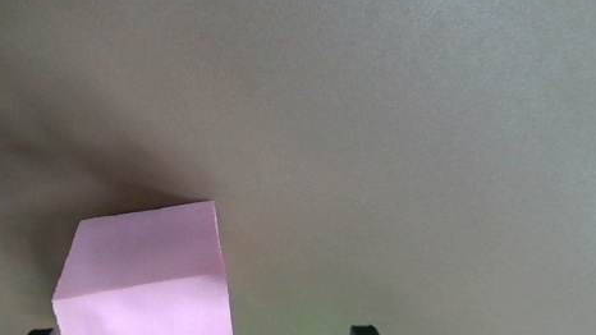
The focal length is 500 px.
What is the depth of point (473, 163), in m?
0.24
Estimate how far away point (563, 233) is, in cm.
26.0
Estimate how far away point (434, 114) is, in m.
0.23
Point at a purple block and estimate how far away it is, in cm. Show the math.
Location: (140, 298)
Opposite edges: (58, 324), (227, 297)
Size in pixels = √((227 - 58)² + (324 - 297)²) = 171 px
True size ≈ 6.2 cm
Distance from the camera = focal length · true size / size in pixels = 500 · 6.2 / 171 = 18.1 cm
